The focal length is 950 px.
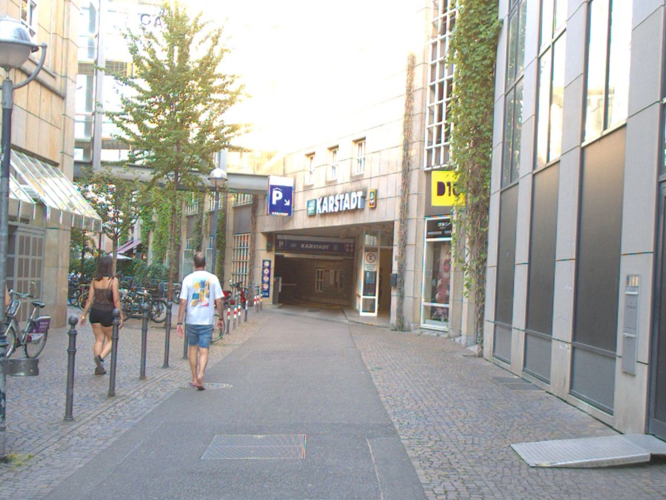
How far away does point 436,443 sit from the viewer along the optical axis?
8.70 meters

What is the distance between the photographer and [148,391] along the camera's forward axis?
12.7 meters

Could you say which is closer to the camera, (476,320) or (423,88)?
(476,320)

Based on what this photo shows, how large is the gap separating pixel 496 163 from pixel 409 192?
1032cm

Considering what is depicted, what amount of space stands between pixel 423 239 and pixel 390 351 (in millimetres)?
8944

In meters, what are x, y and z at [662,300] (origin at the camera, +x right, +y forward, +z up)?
(3.09, 8.94, -0.45)

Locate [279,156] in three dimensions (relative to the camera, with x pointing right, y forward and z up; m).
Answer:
(-2.29, 40.85, 3.80)

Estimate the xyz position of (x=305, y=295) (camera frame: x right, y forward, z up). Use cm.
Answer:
(-148, 5152, -239)

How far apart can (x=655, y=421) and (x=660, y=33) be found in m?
3.54

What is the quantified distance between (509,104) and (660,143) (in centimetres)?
911

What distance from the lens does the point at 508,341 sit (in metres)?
16.9

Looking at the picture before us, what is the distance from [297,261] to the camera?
2083 inches

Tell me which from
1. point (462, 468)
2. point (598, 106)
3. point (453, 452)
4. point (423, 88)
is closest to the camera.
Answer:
point (462, 468)

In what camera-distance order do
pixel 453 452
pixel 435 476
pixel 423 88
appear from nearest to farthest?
pixel 435 476, pixel 453 452, pixel 423 88

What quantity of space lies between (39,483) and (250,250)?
38.2m

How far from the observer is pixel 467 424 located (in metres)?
10.00

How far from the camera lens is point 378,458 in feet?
26.6

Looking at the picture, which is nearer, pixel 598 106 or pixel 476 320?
pixel 598 106

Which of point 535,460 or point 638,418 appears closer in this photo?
point 535,460

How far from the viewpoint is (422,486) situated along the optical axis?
7.04 m

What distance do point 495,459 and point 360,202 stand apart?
24206 millimetres

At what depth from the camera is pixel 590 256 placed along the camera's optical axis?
37.4 feet

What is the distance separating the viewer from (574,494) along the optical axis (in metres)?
6.96
